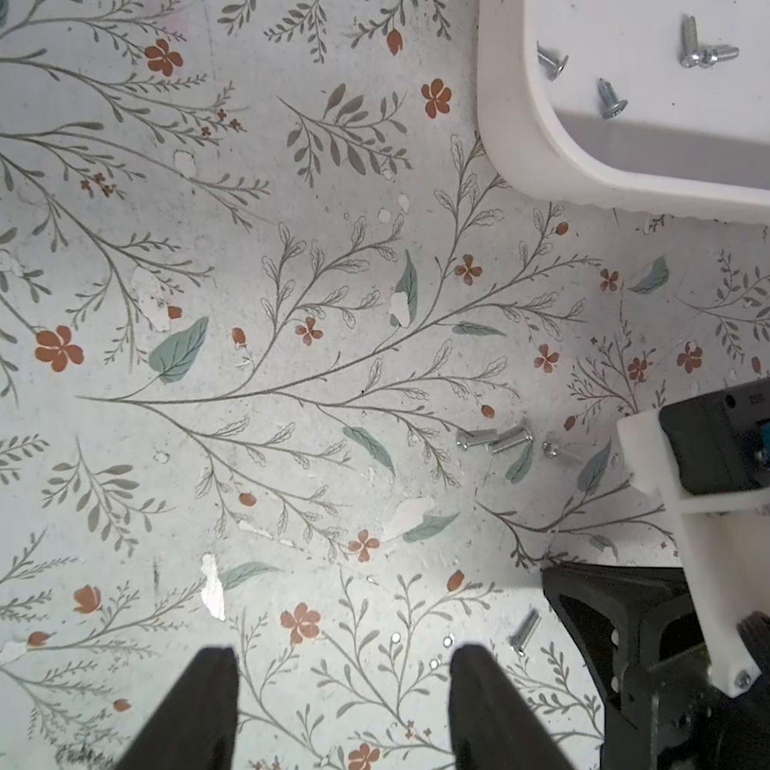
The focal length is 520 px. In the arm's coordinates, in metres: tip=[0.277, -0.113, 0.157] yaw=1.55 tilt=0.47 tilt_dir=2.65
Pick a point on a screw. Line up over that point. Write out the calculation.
Screw: pixel (614, 103)
Going straight down, the gripper lands at: (280, 480)
Error right in the image ≈ 0.171 m
Error up in the image ≈ 0.176 m
Image right, in the arm's axes = (cos(yaw), sin(yaw)) = (cos(1.55), sin(1.55)) = (0.021, 1.000)
Image up, in the arm's axes = (-sin(yaw), cos(yaw)) = (-1.000, 0.021)
Move = error right · image right + error up · image up = 0.171 · (0.021, 1.000) + 0.176 · (-1.000, 0.021) = (-0.172, 0.175) m
Goal = tip + move = (0.277, -0.113) + (-0.172, 0.175) = (0.105, 0.062) m
Distance to move = √((-0.172)² + 0.175²) = 0.245 m
Lined up before moving (within 0.02 m)? 0.245 ≥ 0.02, so no
